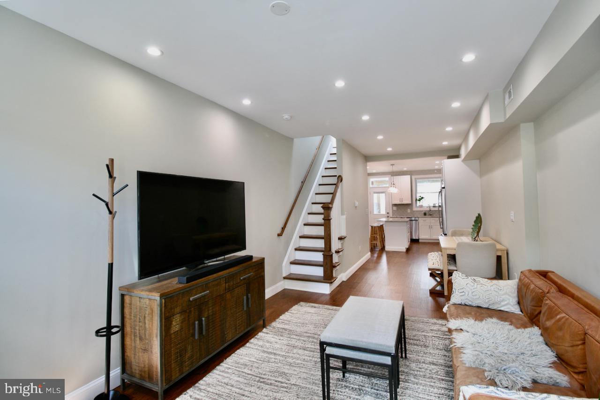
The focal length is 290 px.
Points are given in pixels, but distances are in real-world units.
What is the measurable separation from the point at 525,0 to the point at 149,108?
2906 mm

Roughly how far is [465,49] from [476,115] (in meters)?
2.09

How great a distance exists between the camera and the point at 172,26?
77.1 inches

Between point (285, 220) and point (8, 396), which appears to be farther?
point (285, 220)

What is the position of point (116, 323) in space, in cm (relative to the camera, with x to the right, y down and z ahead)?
(-143, 96, 224)

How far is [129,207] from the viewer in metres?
2.41

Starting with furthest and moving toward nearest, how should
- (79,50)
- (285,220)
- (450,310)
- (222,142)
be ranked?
(285,220) → (222,142) → (450,310) → (79,50)

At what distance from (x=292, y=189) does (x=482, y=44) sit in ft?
11.6

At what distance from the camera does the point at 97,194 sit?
218 cm

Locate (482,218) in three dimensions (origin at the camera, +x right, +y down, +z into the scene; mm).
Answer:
(3437, 357, 5426)

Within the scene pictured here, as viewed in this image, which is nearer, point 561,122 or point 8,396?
point 8,396

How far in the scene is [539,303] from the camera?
6.95 ft

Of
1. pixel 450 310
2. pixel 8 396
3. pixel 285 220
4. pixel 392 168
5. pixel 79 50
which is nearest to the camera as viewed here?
pixel 8 396

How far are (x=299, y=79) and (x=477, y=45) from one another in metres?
1.51

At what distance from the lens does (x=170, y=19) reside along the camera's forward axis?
188 centimetres

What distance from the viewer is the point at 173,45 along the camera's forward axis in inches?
86.2

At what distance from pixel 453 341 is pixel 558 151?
1896mm

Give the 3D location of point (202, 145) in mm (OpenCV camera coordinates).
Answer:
(-1091, -604, 3217)

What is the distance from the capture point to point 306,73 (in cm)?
270

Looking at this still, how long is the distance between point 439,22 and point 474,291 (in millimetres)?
2243

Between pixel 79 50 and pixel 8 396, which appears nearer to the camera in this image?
pixel 8 396

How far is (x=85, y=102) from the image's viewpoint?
214 cm

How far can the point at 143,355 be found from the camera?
83.7 inches
